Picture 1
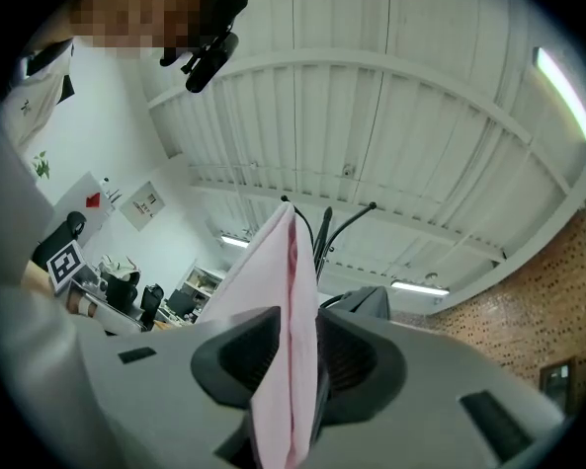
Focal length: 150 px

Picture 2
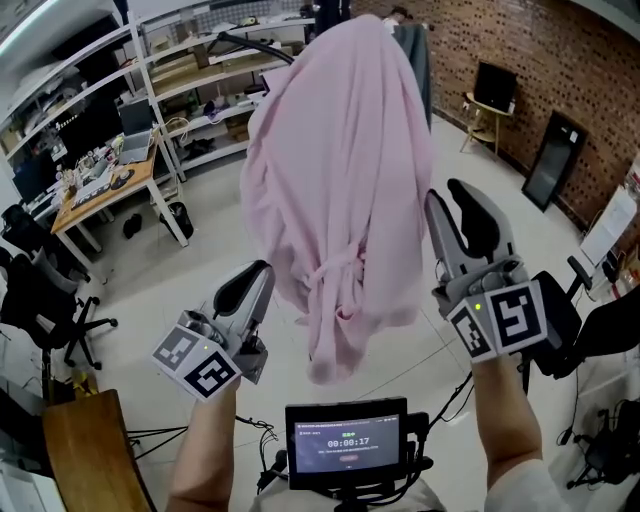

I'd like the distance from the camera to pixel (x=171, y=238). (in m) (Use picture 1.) Estimated at 2.27 meters.
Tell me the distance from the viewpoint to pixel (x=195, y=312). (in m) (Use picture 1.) The camera is 2.10 meters from pixel (x=195, y=312).
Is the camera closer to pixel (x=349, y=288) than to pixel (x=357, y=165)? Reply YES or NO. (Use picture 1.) NO
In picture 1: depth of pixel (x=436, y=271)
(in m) Pixel (x=436, y=271) sits about 1.98 meters away.
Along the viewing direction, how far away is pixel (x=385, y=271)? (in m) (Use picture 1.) 2.53 meters or so.
